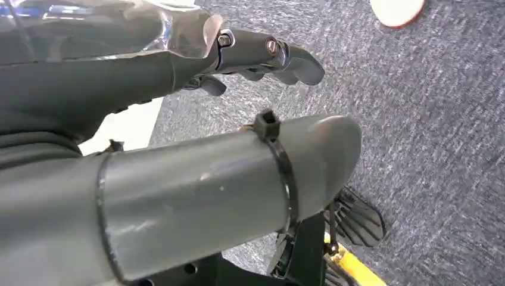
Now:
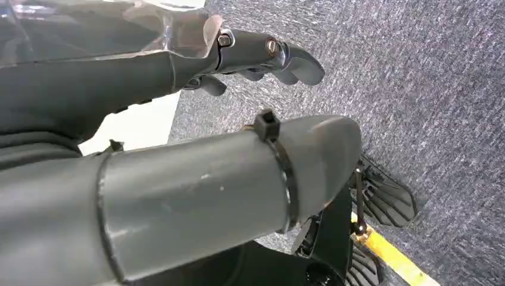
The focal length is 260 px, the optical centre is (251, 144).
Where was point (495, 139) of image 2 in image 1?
[450, 163]
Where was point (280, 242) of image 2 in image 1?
[257, 265]
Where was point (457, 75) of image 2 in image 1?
[415, 105]
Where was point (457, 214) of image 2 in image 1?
[421, 233]
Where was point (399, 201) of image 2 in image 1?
[369, 221]
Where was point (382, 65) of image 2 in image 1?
[351, 93]
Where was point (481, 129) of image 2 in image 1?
[438, 154]
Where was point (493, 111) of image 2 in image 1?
[447, 138]
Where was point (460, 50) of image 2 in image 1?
[417, 84]
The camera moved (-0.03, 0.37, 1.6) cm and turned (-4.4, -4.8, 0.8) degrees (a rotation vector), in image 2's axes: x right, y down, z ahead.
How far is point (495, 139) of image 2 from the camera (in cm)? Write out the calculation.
Same point in image 1: (450, 163)
Lens distortion: small
With the camera's turn undone = (450, 163) rotated by (4.4, 4.8, -0.8) degrees = (487, 141)
Disparity in x = 487 − 495 = -8 px, too small to triangulate
Depth by eye ≈ 44.2 cm
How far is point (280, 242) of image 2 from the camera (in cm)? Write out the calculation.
Same point in image 1: (257, 265)
Lens distortion: small
With the camera's turn undone = (257, 265) rotated by (4.4, 4.8, -0.8) degrees = (280, 242)
Disparity in x = 280 − 280 = 0 px, too small to triangulate
Depth by eye ≈ 84.4 cm
